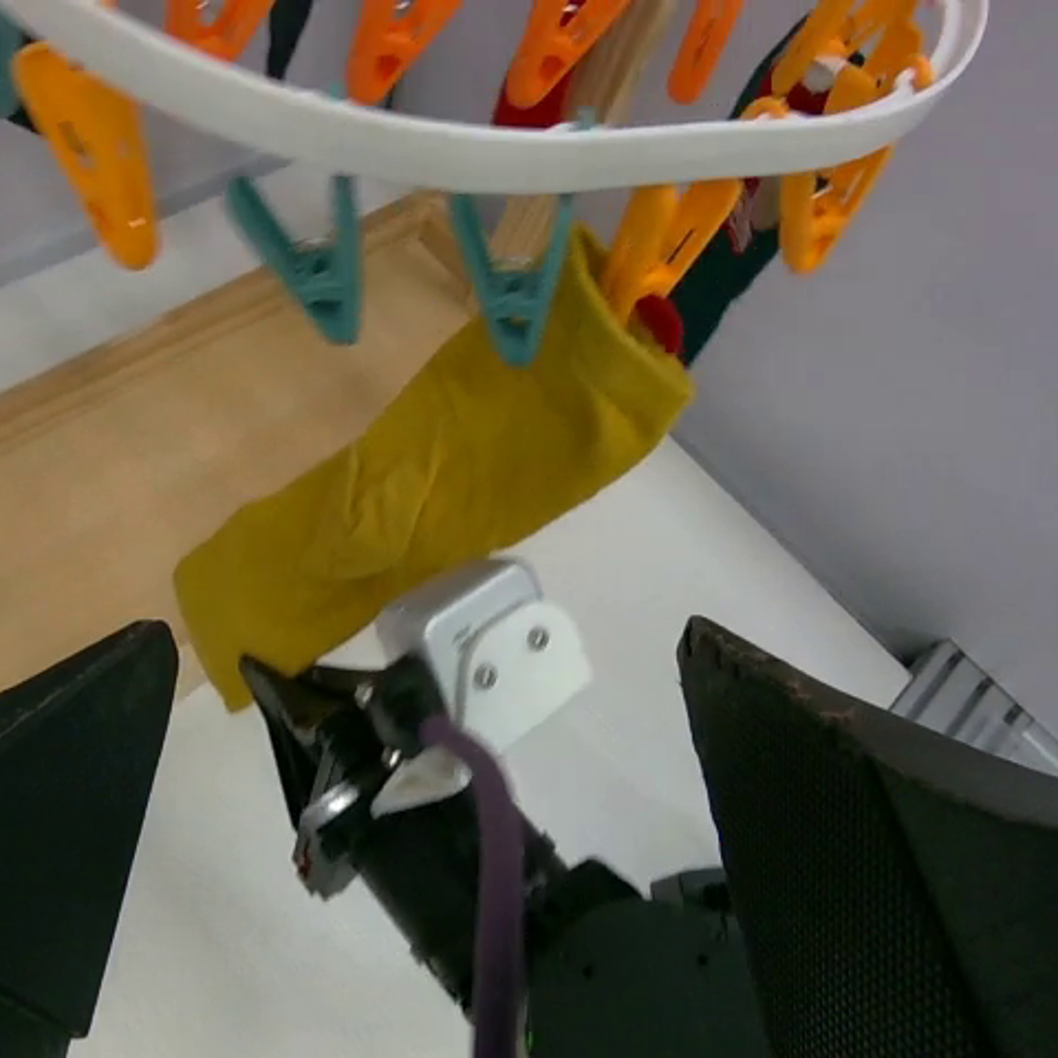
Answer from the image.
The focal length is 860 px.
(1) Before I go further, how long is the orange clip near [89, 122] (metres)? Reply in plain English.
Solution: The estimated length of the orange clip near [89, 122] is 0.054 meters.
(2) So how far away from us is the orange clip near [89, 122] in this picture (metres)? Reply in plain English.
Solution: The range from the camera to the orange clip near [89, 122] is 0.208 meters.
